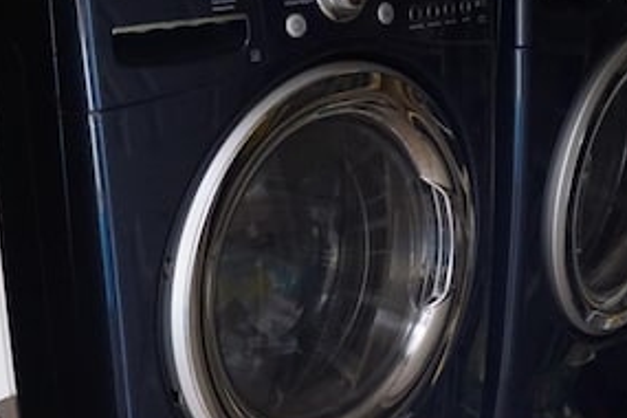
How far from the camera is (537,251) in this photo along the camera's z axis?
5.10 feet

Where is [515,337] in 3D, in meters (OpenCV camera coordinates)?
(0.29, 0.19, 1.57)

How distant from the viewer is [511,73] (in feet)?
4.84

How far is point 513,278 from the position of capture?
1.54 meters

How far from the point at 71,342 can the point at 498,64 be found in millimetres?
683

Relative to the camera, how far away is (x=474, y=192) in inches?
56.5

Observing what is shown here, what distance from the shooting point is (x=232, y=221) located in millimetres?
1211

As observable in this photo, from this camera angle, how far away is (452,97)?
4.53 feet

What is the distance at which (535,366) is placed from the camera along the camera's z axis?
64.0 inches

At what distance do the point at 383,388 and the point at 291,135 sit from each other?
0.38 m

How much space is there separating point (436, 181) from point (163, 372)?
441mm

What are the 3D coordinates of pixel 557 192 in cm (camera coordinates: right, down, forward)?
(34, -2, 153)

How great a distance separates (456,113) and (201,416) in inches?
19.9

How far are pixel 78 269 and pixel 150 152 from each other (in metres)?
0.14

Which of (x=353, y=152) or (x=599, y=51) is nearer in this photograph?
(x=353, y=152)

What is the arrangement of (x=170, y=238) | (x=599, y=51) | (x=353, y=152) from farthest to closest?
1. (x=599, y=51)
2. (x=353, y=152)
3. (x=170, y=238)

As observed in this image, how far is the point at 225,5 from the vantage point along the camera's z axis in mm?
1113

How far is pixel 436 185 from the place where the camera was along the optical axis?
138 cm

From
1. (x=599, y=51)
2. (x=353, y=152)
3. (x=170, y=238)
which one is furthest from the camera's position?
(x=599, y=51)

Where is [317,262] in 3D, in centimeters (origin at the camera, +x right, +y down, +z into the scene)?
(1, 7, 135)

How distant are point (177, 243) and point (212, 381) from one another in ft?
0.54

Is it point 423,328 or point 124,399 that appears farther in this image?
point 423,328

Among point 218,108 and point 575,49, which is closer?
point 218,108
